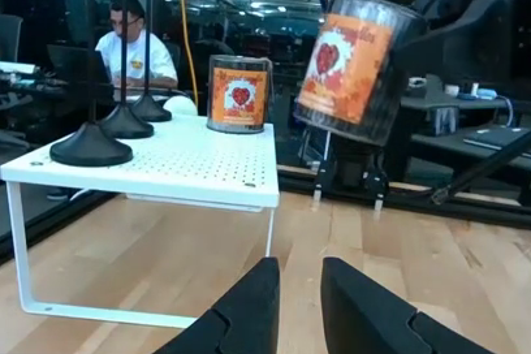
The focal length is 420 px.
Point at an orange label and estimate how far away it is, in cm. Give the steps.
Pixel: (352, 43)
Edge pixels: (328, 113), (361, 20)
Size in pixels = √((361 - 328)² + (113 - 20)²) = 99 px
True size ≈ 6.4 cm
Distance = focal length · true size / size in pixels = 420 · 6.4 / 99 = 27.2 cm
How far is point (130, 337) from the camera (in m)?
0.35
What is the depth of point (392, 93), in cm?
29.2
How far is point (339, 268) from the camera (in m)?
0.10
